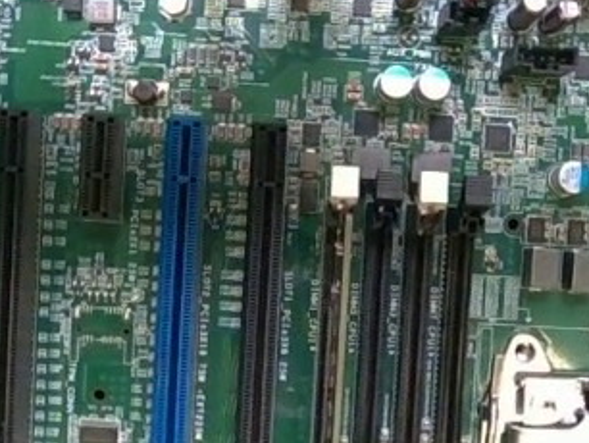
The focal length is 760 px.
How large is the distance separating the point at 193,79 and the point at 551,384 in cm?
11.9

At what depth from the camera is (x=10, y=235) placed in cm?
18.5

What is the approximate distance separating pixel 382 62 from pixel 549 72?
41mm

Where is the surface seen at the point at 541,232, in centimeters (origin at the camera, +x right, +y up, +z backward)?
(6.4, -0.3, -19.4)

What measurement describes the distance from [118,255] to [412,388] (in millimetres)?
82

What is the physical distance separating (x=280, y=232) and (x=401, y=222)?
0.03m

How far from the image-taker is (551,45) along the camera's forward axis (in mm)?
195

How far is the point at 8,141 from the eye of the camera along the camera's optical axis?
0.18 m

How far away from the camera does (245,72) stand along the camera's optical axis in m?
0.19

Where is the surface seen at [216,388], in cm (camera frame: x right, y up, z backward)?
(-2.0, -4.3, -19.2)

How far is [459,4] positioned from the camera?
0.18 meters

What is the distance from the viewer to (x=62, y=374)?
19.2cm

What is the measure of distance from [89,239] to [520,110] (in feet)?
0.38

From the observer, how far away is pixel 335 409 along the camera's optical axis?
191 millimetres

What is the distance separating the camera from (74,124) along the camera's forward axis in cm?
19.3

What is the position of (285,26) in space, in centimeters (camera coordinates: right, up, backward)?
(-0.2, 4.9, -19.4)

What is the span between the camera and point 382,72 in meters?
0.20
